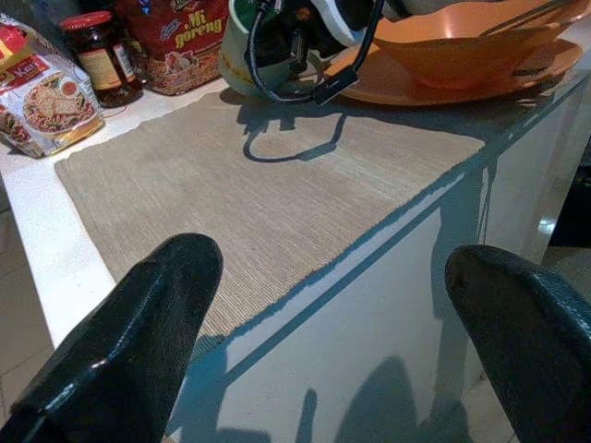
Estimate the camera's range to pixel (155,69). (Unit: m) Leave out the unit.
0.481

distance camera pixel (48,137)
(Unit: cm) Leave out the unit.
40.2

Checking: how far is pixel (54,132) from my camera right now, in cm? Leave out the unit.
40.5

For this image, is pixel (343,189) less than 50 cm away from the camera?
Yes.

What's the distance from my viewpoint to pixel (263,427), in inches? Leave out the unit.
11.7

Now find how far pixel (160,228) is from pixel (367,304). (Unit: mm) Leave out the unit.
172

